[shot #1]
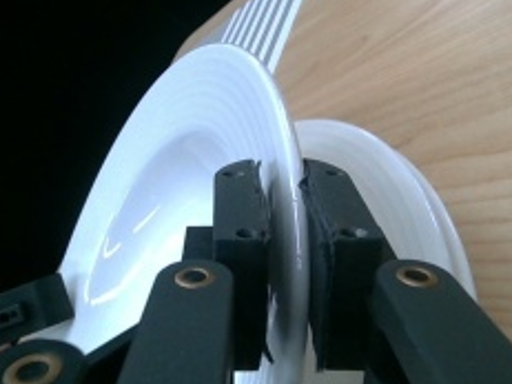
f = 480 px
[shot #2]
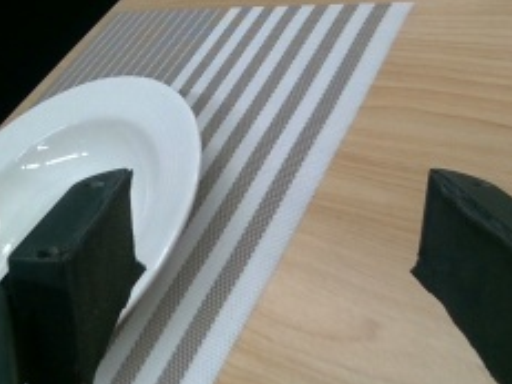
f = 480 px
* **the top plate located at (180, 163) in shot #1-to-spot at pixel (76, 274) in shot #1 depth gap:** 3.7 cm.
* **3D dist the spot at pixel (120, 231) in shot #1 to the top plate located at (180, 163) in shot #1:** 5.5 cm.
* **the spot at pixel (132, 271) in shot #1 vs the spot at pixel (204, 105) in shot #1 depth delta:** 4.6 cm.
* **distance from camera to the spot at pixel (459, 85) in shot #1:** 20.3 cm.
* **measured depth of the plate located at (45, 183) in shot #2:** 31.7 cm.
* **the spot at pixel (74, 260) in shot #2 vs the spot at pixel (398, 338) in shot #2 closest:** The spot at pixel (74, 260) in shot #2.
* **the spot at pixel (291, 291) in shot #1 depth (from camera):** 8.4 cm.
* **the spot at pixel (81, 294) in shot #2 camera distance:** 7.1 cm.
